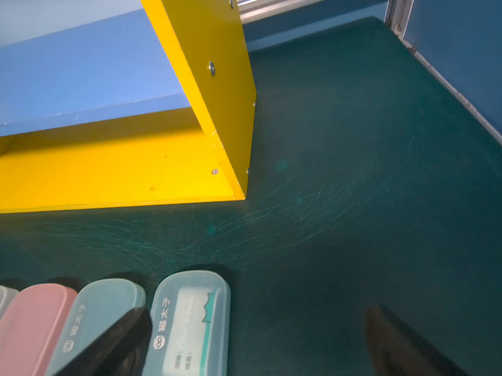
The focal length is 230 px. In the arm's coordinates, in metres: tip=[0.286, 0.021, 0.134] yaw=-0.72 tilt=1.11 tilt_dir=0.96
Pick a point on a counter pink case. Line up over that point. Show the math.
Counter pink case: pixel (13, 363)
Spot straight below the gripper: (291, 349)
Offset right in the image ≈ -0.268 m
Offset up in the image ≈ -0.012 m
Image right, in the arm's axes = (cos(yaw), sin(yaw)) = (cos(-0.72), sin(-0.72)) = (0.752, -0.659)
Image up, in the arm's axes = (-sin(yaw), cos(yaw)) = (0.659, 0.752)
Move = offset right × image right + offset up × image up = -0.268 × (0.752, -0.659) + (-0.012) × (0.659, 0.752) = (-0.209, 0.168) m
New position = tip + move = (0.286, 0.021) + (-0.209, 0.168) = (0.077, 0.189) m
Distance to move = √((-0.209)² + 0.168²) = 0.268 m
Lined up before the move (within 0.02 m)? 0.268 ≥ 0.02, so no
